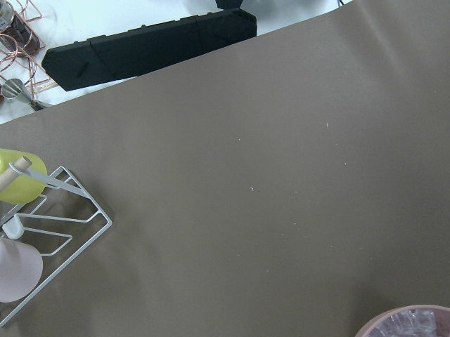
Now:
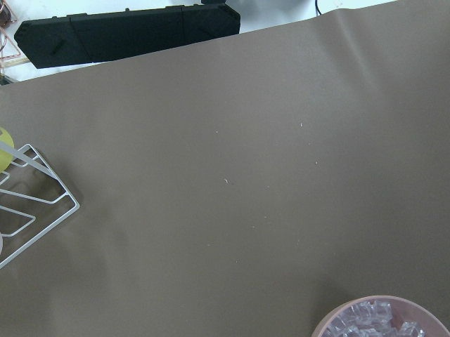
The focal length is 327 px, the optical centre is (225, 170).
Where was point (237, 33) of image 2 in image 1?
[254, 36]
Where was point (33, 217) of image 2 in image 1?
[70, 236]
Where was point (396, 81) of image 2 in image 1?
[430, 69]
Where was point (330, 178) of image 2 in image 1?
[361, 179]
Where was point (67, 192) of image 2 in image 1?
[99, 210]
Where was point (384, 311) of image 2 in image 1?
[428, 320]
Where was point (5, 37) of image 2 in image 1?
[35, 64]
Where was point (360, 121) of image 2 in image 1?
[391, 116]
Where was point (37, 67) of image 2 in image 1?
[66, 90]
